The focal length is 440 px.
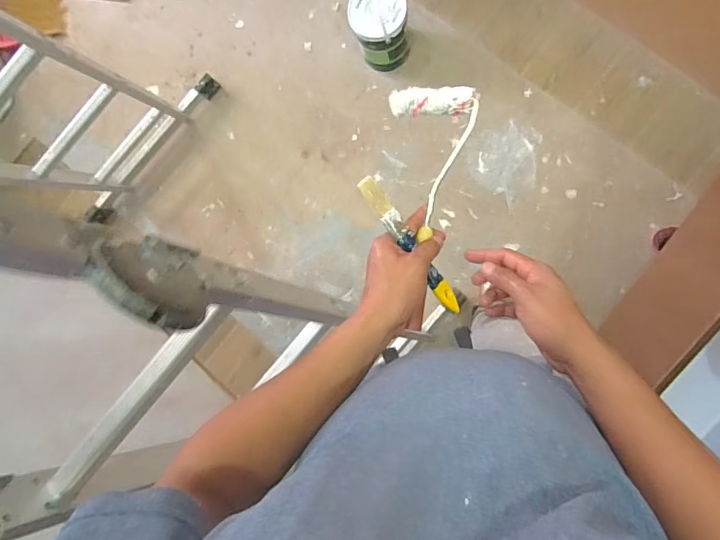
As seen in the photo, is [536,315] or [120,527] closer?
[120,527]

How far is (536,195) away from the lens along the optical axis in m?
1.39

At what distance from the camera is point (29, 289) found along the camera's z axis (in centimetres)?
107.1

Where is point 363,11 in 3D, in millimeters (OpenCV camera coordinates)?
(12, -766, 1289)

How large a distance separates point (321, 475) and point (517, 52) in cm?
152.3

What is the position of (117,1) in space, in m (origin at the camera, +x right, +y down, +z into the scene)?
(-0.924, -1.026, 1.701)

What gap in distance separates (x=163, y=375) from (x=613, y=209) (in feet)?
4.35

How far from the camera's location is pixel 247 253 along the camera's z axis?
5.097ft

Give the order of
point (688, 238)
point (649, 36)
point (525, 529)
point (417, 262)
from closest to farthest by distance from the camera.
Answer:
point (525, 529) < point (417, 262) < point (688, 238) < point (649, 36)

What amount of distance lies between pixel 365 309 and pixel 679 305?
640 mm

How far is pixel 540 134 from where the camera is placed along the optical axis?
140.0 cm

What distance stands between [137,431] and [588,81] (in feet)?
5.88

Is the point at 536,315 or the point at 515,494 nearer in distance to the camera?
the point at 515,494

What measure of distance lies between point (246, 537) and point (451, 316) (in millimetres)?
1194

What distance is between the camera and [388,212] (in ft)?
1.59

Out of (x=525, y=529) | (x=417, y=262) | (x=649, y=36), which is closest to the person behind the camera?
(x=525, y=529)

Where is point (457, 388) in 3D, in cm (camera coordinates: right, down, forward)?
(8.0, 9.6, 36.0)

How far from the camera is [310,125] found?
1541 millimetres

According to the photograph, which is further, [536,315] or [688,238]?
[688,238]

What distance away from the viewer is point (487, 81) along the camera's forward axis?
144.2 centimetres

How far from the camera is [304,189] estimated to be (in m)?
1.53

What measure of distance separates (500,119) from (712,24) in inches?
24.35

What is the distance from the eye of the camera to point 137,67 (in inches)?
64.98
